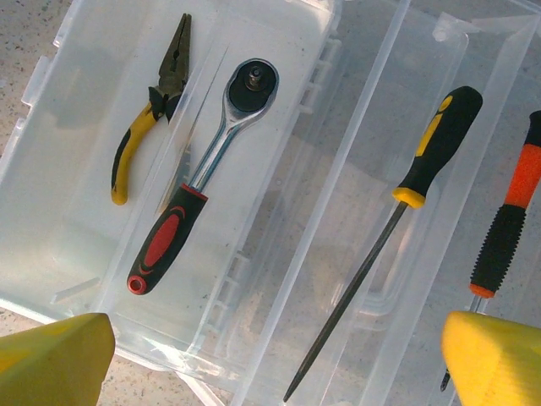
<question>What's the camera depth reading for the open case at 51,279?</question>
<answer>245 millimetres</answer>
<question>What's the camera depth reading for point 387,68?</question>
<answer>279 millimetres</answer>
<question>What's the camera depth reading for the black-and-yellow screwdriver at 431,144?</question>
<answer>155 millimetres</answer>
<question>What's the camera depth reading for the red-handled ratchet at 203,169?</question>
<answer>188 millimetres</answer>
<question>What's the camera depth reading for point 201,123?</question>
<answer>271 millimetres</answer>
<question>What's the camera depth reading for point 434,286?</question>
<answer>276 millimetres</answer>
